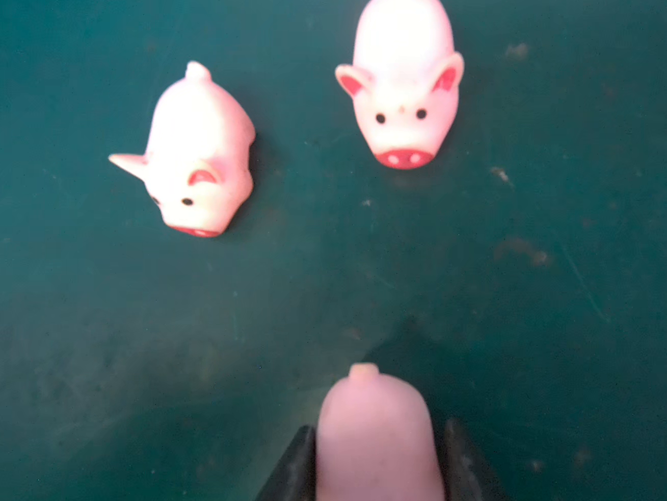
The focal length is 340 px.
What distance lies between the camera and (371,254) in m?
0.115

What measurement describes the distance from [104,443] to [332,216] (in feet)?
0.380

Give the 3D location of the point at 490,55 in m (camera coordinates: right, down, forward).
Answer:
(0.054, -0.063, 0.112)

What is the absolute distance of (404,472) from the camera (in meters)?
0.078

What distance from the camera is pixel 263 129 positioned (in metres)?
0.138

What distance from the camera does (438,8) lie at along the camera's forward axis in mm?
96

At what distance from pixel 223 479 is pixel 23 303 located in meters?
0.117

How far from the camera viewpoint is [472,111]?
0.363 ft

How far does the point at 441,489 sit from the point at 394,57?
0.348ft

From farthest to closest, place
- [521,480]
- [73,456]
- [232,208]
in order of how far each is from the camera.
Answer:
1. [73,456]
2. [232,208]
3. [521,480]

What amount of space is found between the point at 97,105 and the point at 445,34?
0.523 feet

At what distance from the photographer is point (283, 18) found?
144 millimetres

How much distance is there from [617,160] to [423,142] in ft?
0.196

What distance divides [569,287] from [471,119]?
0.059 metres

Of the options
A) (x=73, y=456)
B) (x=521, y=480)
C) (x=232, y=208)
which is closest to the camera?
(x=521, y=480)

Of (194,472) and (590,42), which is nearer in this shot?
(590,42)

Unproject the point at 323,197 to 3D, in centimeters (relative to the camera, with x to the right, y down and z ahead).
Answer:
(-0.3, -1.8, 12.5)

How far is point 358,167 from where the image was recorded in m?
0.122

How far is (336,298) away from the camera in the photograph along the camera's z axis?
4.61 inches

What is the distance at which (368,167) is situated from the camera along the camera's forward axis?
12.1cm

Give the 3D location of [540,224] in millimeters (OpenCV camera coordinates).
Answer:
(64, -8, 98)

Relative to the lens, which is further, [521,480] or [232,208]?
[232,208]

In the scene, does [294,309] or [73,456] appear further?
[73,456]
